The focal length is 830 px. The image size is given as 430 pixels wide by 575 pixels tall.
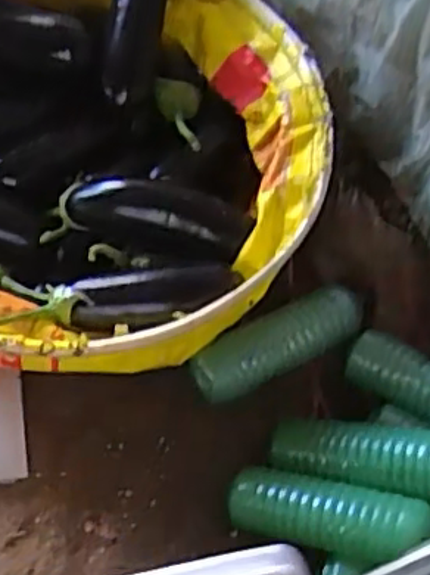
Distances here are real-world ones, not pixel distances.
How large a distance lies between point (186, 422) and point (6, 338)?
253mm

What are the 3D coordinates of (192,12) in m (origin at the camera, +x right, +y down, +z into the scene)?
(-0.030, -0.336, 1.061)

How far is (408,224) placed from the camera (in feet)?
3.56

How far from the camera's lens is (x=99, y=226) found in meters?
0.93

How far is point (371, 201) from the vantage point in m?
1.07

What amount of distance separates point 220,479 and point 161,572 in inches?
18.44

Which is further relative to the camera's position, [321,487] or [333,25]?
[333,25]

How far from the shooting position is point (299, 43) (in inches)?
38.89

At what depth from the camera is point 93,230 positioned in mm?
930

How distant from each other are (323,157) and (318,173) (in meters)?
0.02

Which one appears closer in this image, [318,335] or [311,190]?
[311,190]

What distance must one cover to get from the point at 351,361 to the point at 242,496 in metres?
0.22

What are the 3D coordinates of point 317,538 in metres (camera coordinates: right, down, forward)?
(0.108, 0.266, 0.863)

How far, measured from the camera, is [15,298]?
0.88m

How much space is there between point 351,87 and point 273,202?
0.22m

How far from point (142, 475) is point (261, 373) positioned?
18.9 cm

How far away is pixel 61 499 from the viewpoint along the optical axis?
894 millimetres

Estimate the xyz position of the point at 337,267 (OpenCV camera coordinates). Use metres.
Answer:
(0.153, -0.023, 1.062)

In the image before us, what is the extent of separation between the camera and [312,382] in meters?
1.00

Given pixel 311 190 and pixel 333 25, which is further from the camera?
pixel 333 25

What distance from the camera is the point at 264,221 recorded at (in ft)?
3.01
